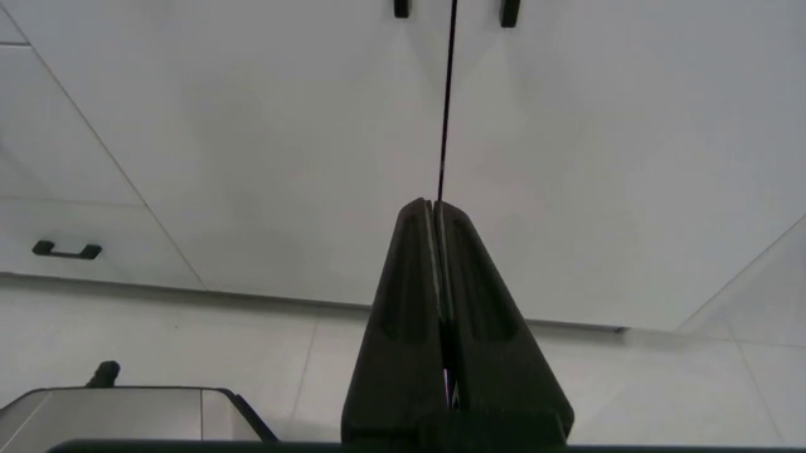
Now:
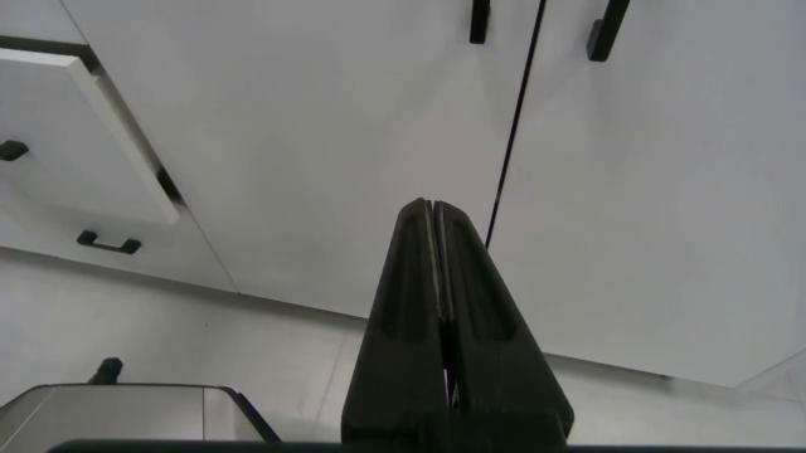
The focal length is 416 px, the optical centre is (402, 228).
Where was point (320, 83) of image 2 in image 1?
[263, 68]
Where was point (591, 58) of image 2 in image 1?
[502, 24]
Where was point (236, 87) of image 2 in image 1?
[182, 78]
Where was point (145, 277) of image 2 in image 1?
[109, 287]
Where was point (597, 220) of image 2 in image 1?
[534, 181]
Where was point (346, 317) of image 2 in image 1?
[317, 305]
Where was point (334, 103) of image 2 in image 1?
[278, 87]
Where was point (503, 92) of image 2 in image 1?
[432, 65]
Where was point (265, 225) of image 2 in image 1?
[225, 216]
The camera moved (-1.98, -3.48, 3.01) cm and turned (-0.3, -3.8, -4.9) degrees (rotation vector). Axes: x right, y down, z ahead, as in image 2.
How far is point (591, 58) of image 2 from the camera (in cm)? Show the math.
Match in image 1: (502, 24)
Lens distortion: small
Corrected for the turn = (502, 24) rotated by (0.3, 3.8, 4.9) degrees = (550, 28)
Parallax in x = 550 - 591 = -41 px
Pixels from centre = 550 - 402 = 148 px
Depth = (focal length · move right - pixels from centre · move ahead) / parallax = (416 · (-1.98) - 148 · 3.01) / (-41) = (-823.68 - 445.48) / (-41) = -1269.16 / (-41) = 31.0 cm
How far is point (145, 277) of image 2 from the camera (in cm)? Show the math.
Match in image 1: (109, 287)
Lens distortion: small
Corrected for the turn = (109, 287) rotated by (0.3, 3.8, 4.9) degrees = (145, 259)
Parallax in y = 259 - 277 = -18 px
Pixels from centre = 259 - 228 = 31 px
Depth = (focal length · move down - pixels from centre · move ahead) / parallax = (416 · (-3.48) - 31 · 3.01) / (-18) = (-1447.68 - 93.31) / (-18) = -1540.99 / (-18) = 85.6 cm
